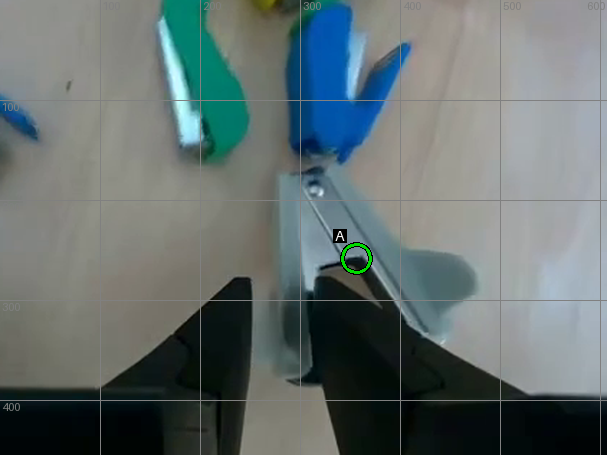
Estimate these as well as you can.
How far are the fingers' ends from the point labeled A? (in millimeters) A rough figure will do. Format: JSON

{"result_mm": 23}

